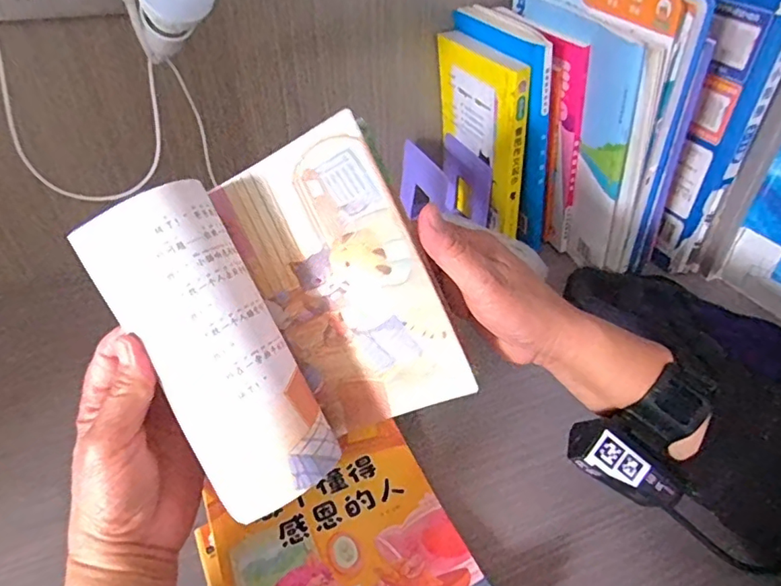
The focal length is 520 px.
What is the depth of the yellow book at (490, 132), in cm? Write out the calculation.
Edge pixels: (490, 47), (490, 226)
True size ≈ 20.8 cm
Size in pixels = 226 − 47 = 179 px
Distance from the camera = focal length × true size / size in pixels = 520 × 20.8 / 179 = 60.4 cm
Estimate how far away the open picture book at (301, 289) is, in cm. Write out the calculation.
Edge pixels: (146, 190), (317, 484)
True size ≈ 21.1 cm
Size in pixels = √((317 − 146)² + (484 − 190)²) = 340 px
Distance from the camera = focal length × true size / size in pixels = 520 × 21.1 / 340 = 32.3 cm
